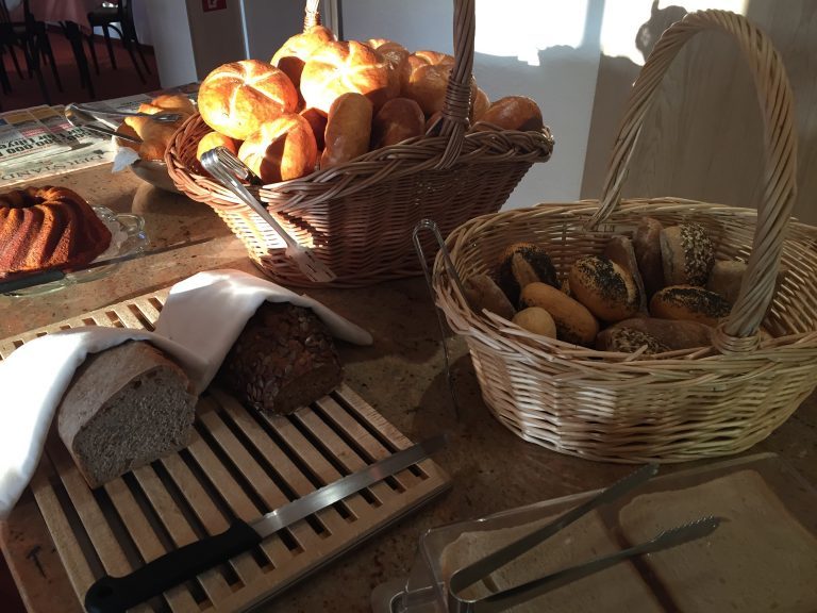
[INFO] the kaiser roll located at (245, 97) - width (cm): 10.7
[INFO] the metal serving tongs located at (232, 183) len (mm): 177
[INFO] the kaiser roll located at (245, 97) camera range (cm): 104.7
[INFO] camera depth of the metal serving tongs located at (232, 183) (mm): 962
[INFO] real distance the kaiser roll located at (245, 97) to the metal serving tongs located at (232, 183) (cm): 13.5
